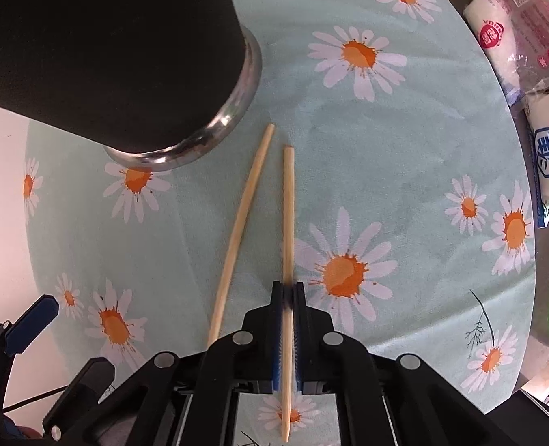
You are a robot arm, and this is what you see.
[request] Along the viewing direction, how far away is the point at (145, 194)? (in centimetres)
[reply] around 12.5 cm
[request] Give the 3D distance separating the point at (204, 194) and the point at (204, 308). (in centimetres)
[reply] around 6.0 cm
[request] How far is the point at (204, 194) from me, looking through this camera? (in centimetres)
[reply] around 12.3 cm
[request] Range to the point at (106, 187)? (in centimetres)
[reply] around 12.7 cm
